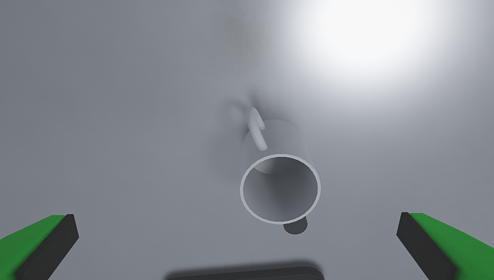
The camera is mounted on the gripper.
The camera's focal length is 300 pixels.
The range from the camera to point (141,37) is 13.7 in.
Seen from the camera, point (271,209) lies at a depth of 13.0 in.
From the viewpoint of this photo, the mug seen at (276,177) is 15.6 in away.
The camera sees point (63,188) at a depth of 16.7 in.
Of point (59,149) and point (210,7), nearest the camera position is point (210,7).
